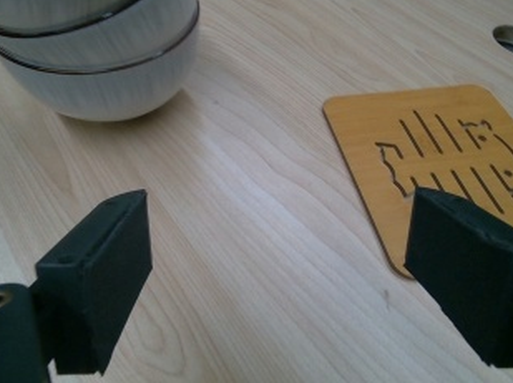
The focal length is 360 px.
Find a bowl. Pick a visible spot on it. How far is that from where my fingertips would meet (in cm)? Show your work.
Where the fingertips would meet: at (278, 211), depth ≈ 11.2 cm
Bowl: at (117, 93), depth ≈ 18.5 cm
Ahead = object depth - fingertip depth = 18.5 - 11.2 = 7.3 cm
Right of the fingertips ≈ -7.7 cm
Down from the fingertips ≈ -5.5 cm
Straight-line distance = √(ahead² + right² + down²) = √(7.3² + (-7.7)² + (-5.5)²) = 12.0 cm
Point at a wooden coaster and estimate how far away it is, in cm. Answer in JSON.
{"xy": [437, 138], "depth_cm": 25.0}
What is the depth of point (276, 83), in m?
0.271
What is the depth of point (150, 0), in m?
0.159
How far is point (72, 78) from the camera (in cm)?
17.4
